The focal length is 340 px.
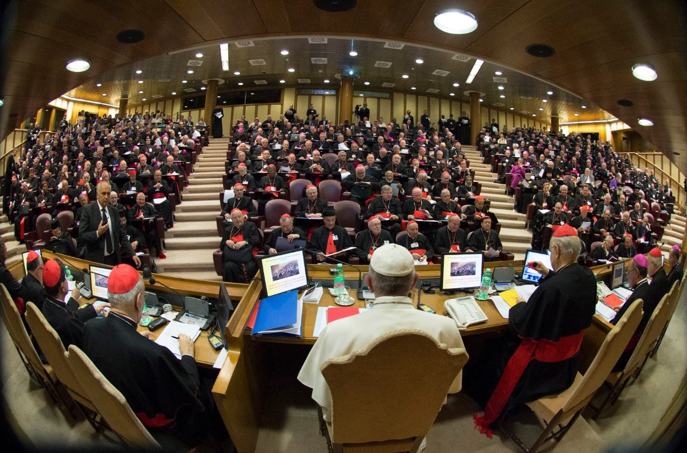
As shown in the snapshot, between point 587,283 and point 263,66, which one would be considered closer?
point 587,283

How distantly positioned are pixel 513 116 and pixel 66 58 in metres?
23.0

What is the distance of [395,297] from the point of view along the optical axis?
1474mm

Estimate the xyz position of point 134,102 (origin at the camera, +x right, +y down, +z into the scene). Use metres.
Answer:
(-12.88, -7.67, 20.95)

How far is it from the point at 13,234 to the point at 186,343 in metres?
4.48

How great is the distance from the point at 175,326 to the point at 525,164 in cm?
1124

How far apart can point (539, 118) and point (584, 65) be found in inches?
881

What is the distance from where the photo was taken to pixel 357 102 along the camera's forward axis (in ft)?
58.4

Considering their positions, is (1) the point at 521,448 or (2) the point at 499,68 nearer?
(1) the point at 521,448

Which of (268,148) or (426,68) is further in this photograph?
(426,68)

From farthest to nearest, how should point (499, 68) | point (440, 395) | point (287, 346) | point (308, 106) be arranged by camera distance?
point (308, 106)
point (499, 68)
point (287, 346)
point (440, 395)

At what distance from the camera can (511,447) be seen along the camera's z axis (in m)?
2.38

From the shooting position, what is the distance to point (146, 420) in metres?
1.83

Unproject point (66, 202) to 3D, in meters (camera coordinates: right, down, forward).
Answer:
(-5.36, -0.46, 6.57)

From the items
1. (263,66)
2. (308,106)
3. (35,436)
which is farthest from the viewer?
(308,106)

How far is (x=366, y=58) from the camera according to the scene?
481 inches

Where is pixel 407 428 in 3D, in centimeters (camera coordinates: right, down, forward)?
(28, 90, 152)

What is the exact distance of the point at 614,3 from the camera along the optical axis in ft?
5.26

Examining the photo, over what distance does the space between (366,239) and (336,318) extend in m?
2.61

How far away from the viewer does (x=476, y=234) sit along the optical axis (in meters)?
5.56

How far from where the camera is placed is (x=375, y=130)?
12766 millimetres

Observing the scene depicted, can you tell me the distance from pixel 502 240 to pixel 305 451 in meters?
6.24

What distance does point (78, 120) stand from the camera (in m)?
15.4
